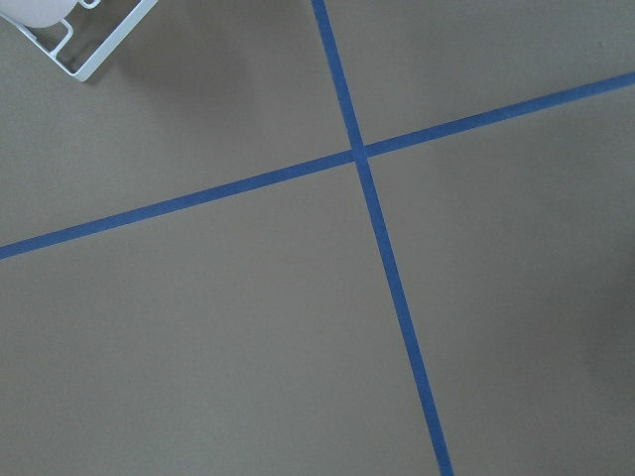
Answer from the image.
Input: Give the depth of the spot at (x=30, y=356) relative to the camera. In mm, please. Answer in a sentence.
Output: The camera sees the spot at (x=30, y=356) at a depth of 378 millimeters.
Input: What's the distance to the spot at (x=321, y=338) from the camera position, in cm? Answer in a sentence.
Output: The camera is separated from the spot at (x=321, y=338) by 36.7 centimeters.
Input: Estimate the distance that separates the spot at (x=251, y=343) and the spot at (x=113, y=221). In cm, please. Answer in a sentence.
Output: The vector from the spot at (x=251, y=343) to the spot at (x=113, y=221) has a length of 15.0 centimeters.
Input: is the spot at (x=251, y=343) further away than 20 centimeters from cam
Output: Yes
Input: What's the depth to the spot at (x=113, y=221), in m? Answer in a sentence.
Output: Along the camera's viewing axis, the spot at (x=113, y=221) is 0.376 meters out.
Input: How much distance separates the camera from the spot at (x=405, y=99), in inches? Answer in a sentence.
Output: In camera coordinates, the spot at (x=405, y=99) has a depth of 14.4 inches.
